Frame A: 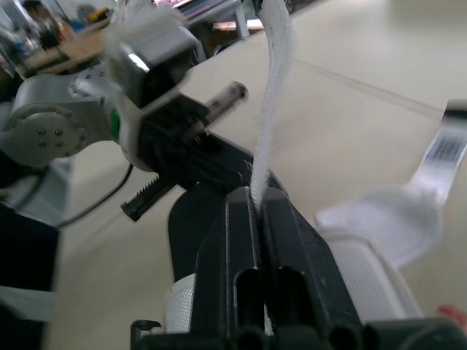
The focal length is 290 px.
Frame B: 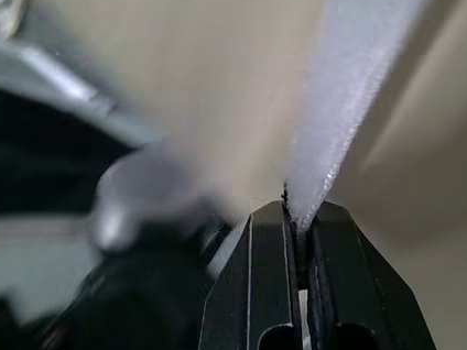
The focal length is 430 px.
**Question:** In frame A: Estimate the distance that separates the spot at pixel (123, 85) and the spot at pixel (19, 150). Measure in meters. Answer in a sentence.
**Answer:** Taking depth into account, the spot at pixel (123, 85) and the spot at pixel (19, 150) are 0.135 m apart.

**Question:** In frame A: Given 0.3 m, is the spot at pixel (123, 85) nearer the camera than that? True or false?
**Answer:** true

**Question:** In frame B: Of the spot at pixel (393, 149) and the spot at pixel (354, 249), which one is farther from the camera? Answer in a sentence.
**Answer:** Of the spot at pixel (354, 249) and the spot at pixel (393, 149), the one with the larger depth is the spot at pixel (393, 149).

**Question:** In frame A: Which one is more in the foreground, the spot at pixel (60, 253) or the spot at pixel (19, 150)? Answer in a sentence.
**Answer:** From the camera's viewpoint, the closer of the spot at pixel (60, 253) and the spot at pixel (19, 150) is the spot at pixel (19, 150).

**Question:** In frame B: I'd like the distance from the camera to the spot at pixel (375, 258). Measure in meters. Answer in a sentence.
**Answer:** The distance from the camera to the spot at pixel (375, 258) is 0.074 m.

